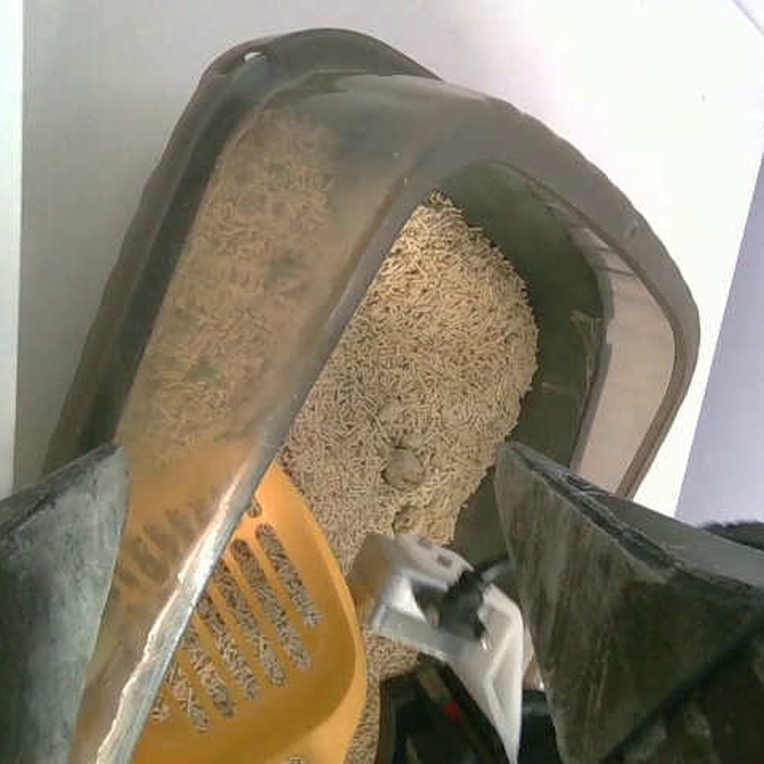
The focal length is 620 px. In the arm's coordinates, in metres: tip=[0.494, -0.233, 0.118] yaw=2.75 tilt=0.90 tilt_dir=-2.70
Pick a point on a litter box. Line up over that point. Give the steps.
Litter box: at (196, 374)
Spot straight below the gripper: (134, 383)
Offset right in the image ≈ -0.019 m, ignoring height (the point only appears right of the landing spot because of the viewpoint)
Offset up in the image ≈ 0.020 m
Image right, in the arm's axes = (cos(yaw), sin(yaw)) = (cos(2.75), sin(2.75)) = (-0.924, 0.382)
Image up, in the arm's axes = (-sin(yaw), cos(yaw)) = (-0.382, -0.924)
Move = offset right · image right + offset up · image up = -0.019 · (-0.924, 0.382) + 0.020 · (-0.382, -0.924) = (0.010, -0.026) m
Target = tip + move = (0.494, -0.233) + (0.010, -0.026) = (0.504, -0.259) m
Distance to move = √(0.010² + (-0.026)²) = 0.028 m
Already lined up (within 0.02 m)? 0.028 ≥ 0.02, so no
